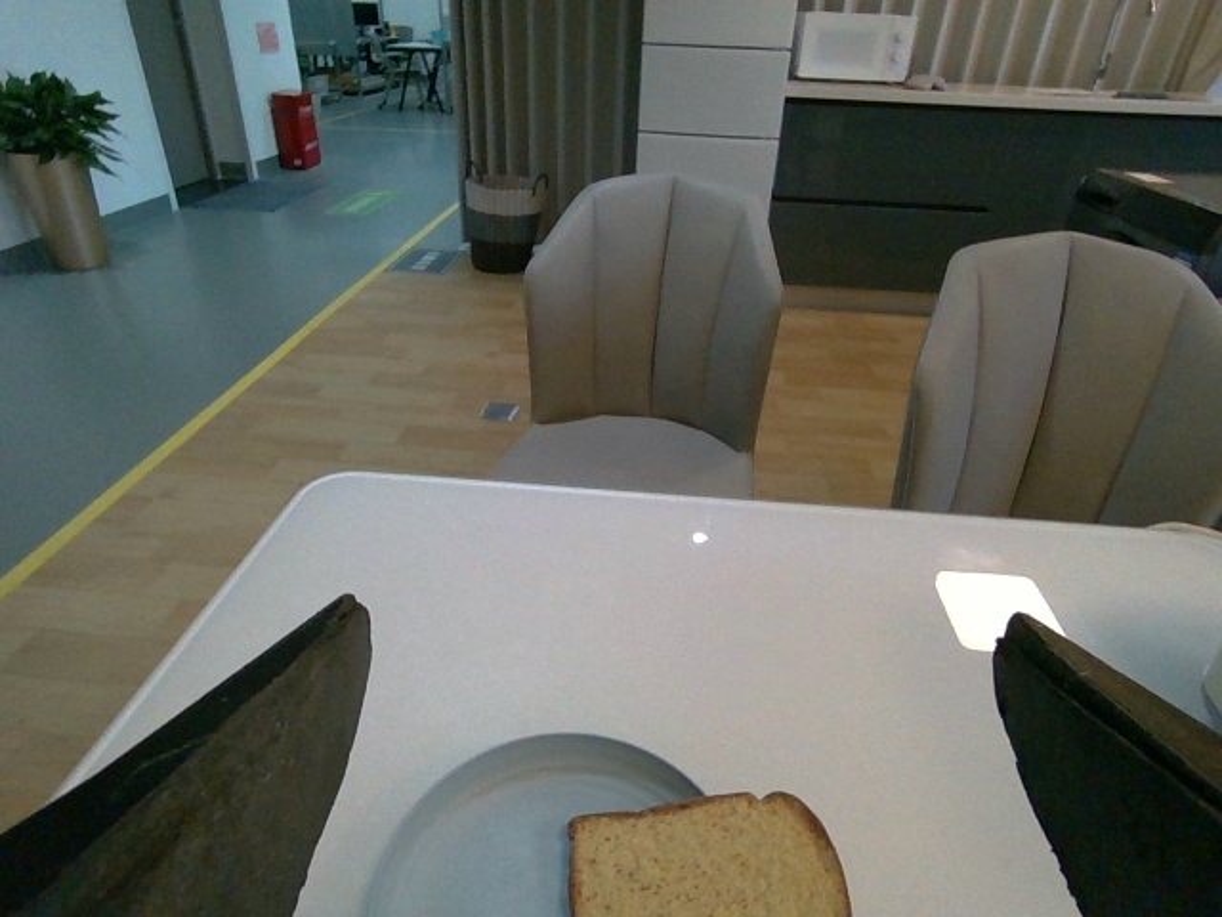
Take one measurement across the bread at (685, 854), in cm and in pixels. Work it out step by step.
Real size: about 14.2 cm
Edges: (571, 854), (835, 854)
Size in the image = 835 - 571 = 264 px
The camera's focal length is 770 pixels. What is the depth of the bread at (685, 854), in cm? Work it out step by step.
Distance = focal length * real size / size in the image = 770 * 14.2 / 264 = 41.4 cm
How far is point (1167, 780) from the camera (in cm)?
7.3
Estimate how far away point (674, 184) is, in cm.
123.6
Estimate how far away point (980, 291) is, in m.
1.09
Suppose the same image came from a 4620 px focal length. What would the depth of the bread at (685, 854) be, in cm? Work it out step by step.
Distance = focal length * real size / size in the image = 4620 * 14.2 / 264 = 248.5 cm
